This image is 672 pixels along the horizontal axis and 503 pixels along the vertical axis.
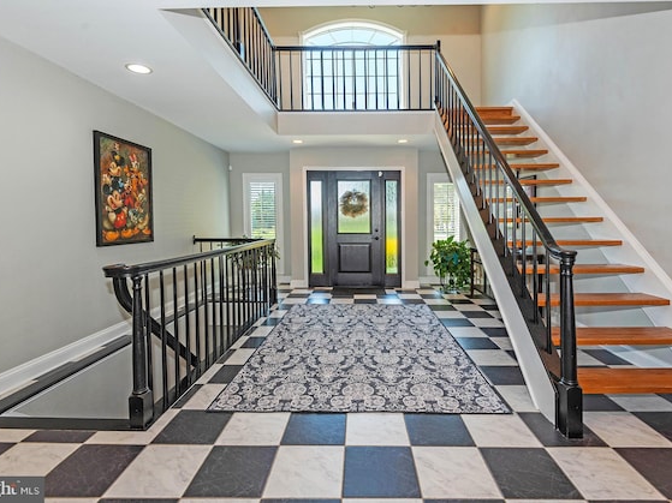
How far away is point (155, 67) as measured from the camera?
320 centimetres

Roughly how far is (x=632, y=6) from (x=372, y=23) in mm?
4917

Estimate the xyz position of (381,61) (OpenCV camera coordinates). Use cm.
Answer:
(81, -335, 715)

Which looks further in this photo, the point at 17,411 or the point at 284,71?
the point at 284,71

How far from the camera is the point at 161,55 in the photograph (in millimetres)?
2959

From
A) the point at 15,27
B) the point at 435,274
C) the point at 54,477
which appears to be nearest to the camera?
the point at 54,477

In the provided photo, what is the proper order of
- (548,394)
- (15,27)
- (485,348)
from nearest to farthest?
(548,394) < (15,27) < (485,348)

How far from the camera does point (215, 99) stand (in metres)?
4.01

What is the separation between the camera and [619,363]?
2982 mm

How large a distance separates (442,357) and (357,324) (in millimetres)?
1219

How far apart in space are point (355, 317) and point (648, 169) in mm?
2960

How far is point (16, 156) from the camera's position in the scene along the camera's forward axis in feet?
9.26

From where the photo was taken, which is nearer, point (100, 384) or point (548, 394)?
point (548, 394)

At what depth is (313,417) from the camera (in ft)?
7.45

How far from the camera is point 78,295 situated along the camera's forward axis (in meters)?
3.48

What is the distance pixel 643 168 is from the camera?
2.89 meters

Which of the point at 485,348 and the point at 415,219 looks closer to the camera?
the point at 485,348

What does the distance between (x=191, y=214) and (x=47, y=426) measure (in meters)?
3.87

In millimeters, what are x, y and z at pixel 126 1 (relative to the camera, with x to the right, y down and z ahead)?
(-1127, -1350, 2229)

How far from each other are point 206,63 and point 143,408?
2.45m

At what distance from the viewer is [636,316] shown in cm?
296

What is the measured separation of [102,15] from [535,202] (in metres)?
3.61

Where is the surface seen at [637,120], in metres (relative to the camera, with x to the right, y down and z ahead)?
(2.23, -0.97, 2.94)
